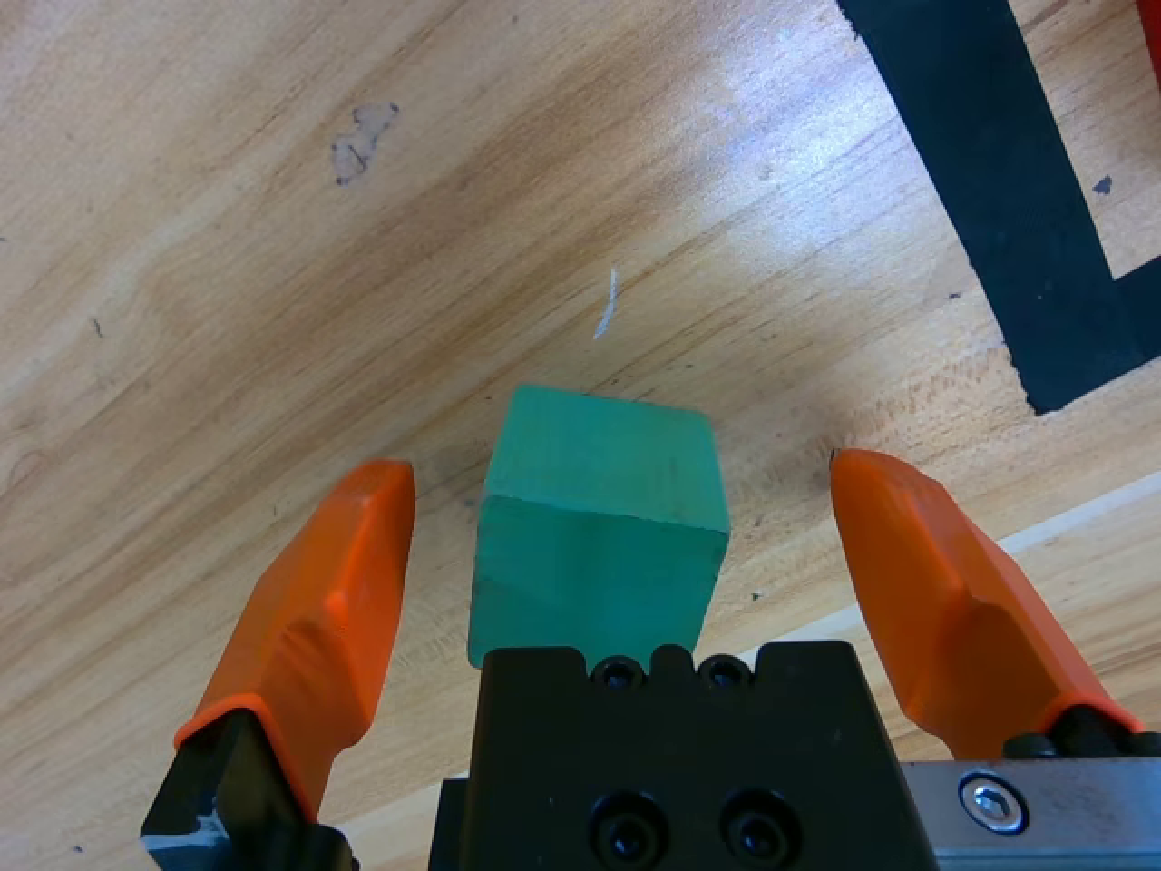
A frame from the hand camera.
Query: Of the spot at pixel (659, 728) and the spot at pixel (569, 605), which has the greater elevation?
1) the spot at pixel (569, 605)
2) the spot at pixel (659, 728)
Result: 2)
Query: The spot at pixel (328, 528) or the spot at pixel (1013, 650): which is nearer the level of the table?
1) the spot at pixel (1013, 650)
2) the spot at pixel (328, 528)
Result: 2)
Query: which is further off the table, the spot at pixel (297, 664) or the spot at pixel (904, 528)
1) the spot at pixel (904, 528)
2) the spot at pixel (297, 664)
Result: 2)
